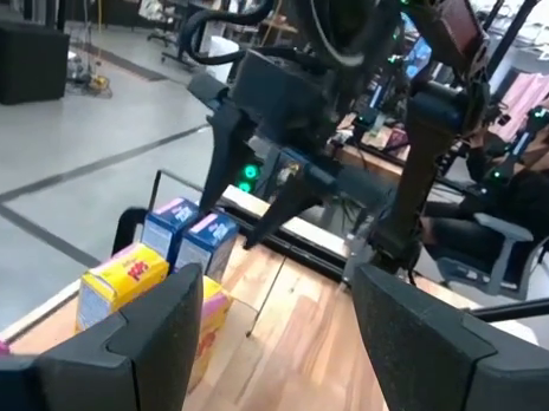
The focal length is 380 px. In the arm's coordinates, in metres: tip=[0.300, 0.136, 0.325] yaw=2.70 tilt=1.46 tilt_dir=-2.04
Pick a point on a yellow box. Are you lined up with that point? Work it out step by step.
Yellow box: pixel (218, 300)
Going straight down, the gripper lands: below the picture
Gap right in the picture ≈ 0.007 m
Gap up in the picture ≈ 0.188 m
Picture right, in the arm's axes = (cos(yaw), sin(yaw)) = (cos(2.70), sin(2.70)) = (-0.904, 0.427)
Picture up, in the arm's axes = (-sin(yaw), cos(yaw)) = (-0.427, -0.904)
Move = gap right × picture right + gap up × picture up = 0.007 × (-0.904, 0.427) + 0.188 × (-0.427, -0.904) = (-0.087, -0.167) m
New position = tip + move = (0.300, 0.136) + (-0.087, -0.167) = (0.213, -0.031) m
Length of the move = √((-0.087)² + (-0.167)²) = 0.188 m
Lined up (within 0.02 m)? 0.188 ≥ 0.02, so no
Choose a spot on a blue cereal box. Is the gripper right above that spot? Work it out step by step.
Blue cereal box: pixel (170, 219)
Going straight down, the gripper lands: below the picture
Gap right in the picture ≈ -0.059 m
Gap up in the picture ≈ 0.301 m
Picture right, in the arm's axes = (cos(yaw), sin(yaw)) = (cos(2.70), sin(2.70)) = (-0.904, 0.427)
Picture up, in the arm's axes = (-sin(yaw), cos(yaw)) = (-0.427, -0.904)
Move = gap right × picture right + gap up × picture up = -0.059 × (-0.904, 0.427) + 0.301 × (-0.427, -0.904) = (-0.075, -0.297) m
New position = tip + move = (0.300, 0.136) + (-0.075, -0.297) = (0.225, -0.161) m
Length of the move = √((-0.075)² + (-0.297)²) = 0.306 m
Lined up (within 0.02 m)? 0.306 ≥ 0.02, so no
